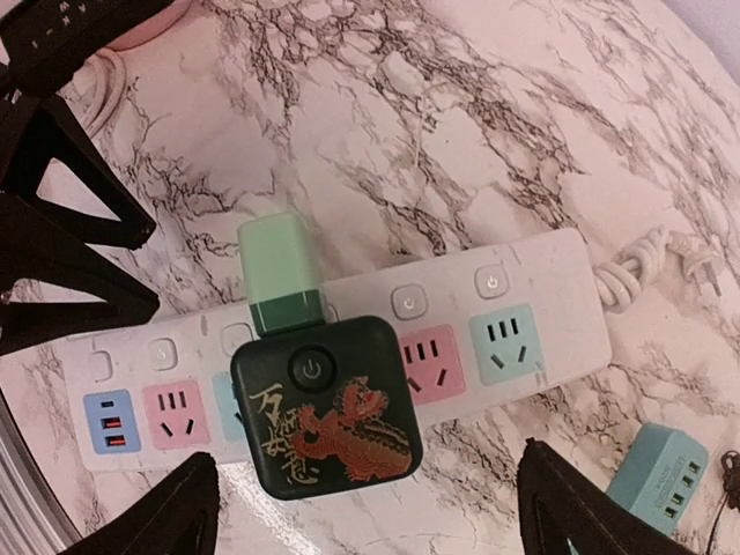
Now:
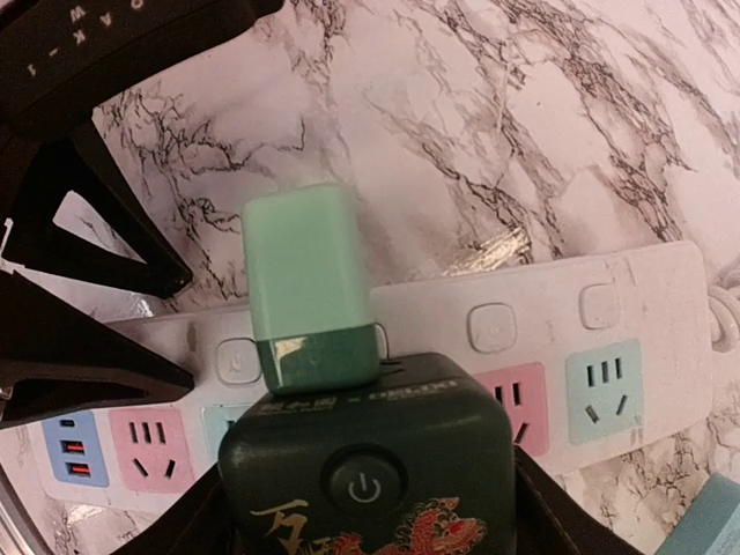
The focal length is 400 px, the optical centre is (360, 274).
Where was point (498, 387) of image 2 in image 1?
[419, 344]
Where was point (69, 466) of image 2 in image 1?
[108, 440]
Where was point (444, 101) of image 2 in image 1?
[374, 148]
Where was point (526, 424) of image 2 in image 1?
[444, 370]
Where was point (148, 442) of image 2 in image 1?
[173, 408]
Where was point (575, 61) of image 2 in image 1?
[478, 103]
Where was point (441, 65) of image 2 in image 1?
[371, 121]
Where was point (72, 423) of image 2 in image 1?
[111, 404]
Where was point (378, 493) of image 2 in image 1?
[319, 371]
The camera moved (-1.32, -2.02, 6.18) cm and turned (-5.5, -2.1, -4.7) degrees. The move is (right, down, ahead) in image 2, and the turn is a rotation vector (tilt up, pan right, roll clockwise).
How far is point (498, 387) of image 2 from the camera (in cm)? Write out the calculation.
In image 1: (419, 344)
Lens distortion: too large to triangulate
Depth by eye ≈ 12.3 cm
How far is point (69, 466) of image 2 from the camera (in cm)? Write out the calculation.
In image 1: (108, 440)
Lens distortion: too large to triangulate
Depth by eye ≈ 12.4 cm
